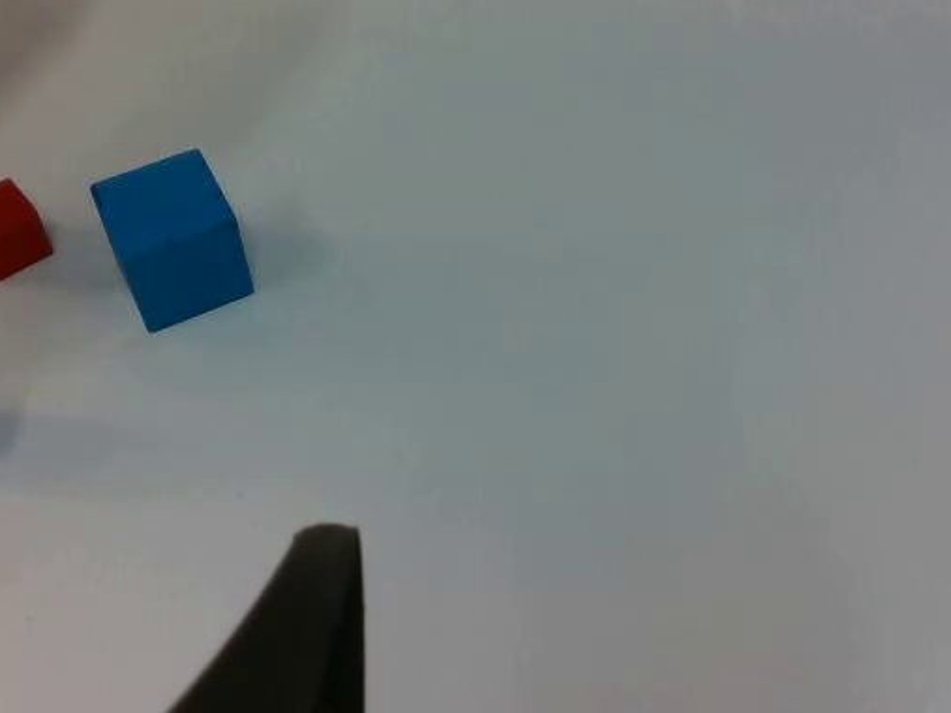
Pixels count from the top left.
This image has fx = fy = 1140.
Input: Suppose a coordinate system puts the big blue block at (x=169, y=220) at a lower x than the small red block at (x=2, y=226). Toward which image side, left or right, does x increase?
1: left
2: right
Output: 1
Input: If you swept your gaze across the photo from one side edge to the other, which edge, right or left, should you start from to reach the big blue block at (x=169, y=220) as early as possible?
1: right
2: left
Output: 2
